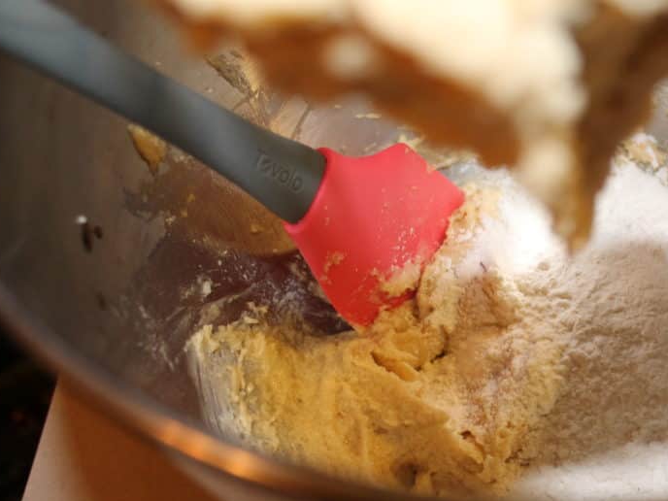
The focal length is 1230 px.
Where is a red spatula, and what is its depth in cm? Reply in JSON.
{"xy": [373, 228], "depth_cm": 38.6}
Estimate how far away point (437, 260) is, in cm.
40.8
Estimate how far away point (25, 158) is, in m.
0.301
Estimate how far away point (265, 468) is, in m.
0.242
